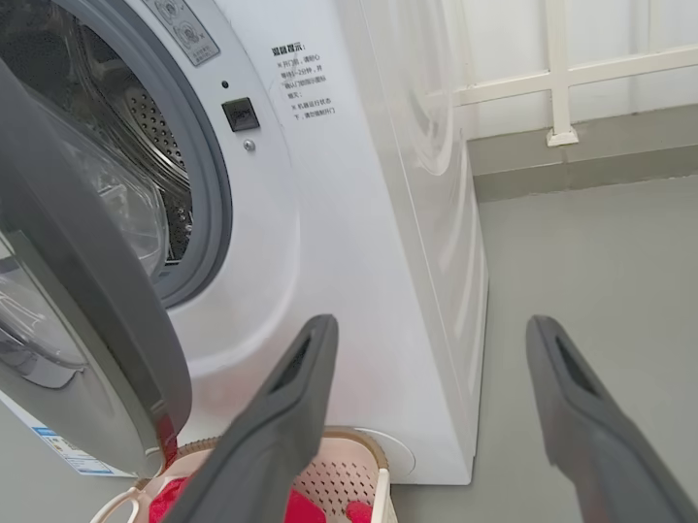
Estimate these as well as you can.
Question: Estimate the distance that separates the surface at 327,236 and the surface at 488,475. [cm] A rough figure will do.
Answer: Approximately 36 cm.

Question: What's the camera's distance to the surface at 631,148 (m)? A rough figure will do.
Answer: The depth is 1.00 m.

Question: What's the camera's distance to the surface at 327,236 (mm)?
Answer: Estimated at 374 mm.

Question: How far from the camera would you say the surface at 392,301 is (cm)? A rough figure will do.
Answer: Around 39 cm.

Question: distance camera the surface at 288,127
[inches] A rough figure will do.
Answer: I'd estimate 13 in.

